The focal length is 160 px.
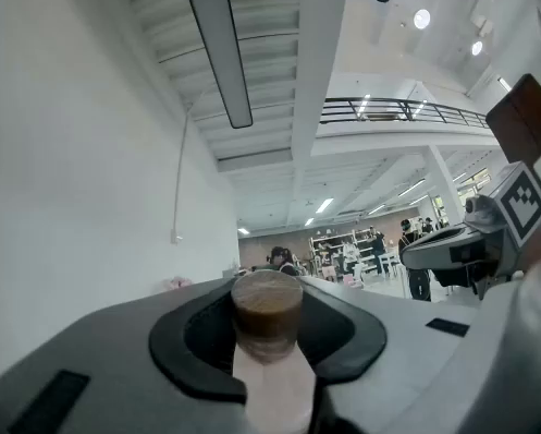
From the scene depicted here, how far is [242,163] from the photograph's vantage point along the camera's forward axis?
2.359 metres

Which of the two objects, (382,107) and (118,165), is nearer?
(118,165)

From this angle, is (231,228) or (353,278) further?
(353,278)

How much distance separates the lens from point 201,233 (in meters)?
1.602

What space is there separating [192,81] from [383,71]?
167.59 inches

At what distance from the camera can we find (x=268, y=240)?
5621 millimetres

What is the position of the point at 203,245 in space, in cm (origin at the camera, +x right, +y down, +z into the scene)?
(-68.0, 30.4, 159.4)

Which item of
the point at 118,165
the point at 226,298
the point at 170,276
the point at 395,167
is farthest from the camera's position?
the point at 395,167

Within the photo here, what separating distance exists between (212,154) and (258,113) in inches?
37.28

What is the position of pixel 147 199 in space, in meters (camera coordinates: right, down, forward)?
(-0.735, -0.089, 0.836)

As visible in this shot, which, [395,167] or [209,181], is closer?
[209,181]

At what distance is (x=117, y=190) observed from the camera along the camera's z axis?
605 millimetres

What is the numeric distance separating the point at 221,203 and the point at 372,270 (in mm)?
5607

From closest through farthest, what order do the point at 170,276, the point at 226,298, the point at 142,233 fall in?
the point at 226,298, the point at 142,233, the point at 170,276

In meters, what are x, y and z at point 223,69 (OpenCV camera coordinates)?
(-0.297, -0.929, 0.767)

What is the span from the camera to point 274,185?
144.27 inches

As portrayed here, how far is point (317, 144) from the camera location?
2.258 meters

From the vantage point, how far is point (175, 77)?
1.007 meters

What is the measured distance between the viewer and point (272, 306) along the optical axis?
7.5 centimetres

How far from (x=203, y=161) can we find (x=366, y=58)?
398.3 centimetres

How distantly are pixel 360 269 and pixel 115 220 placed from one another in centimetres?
460.9

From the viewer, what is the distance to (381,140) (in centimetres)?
224.4

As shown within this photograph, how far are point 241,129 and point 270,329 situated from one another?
6.944 feet
